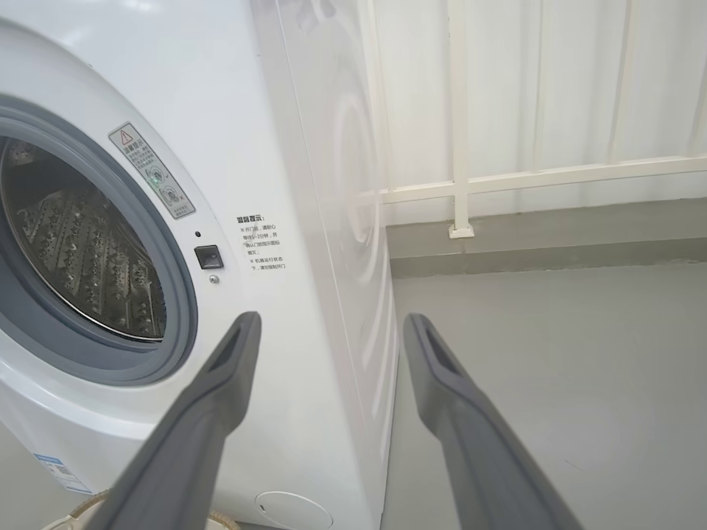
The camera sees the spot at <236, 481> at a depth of 45 cm.
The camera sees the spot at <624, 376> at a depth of 69 cm.
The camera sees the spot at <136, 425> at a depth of 45 cm.
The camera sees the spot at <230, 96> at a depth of 22 cm.
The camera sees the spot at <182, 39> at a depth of 20 cm.
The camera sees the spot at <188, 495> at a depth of 6 cm.
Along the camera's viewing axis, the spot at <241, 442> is 40 cm out.
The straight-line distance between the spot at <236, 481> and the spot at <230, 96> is 45 cm.
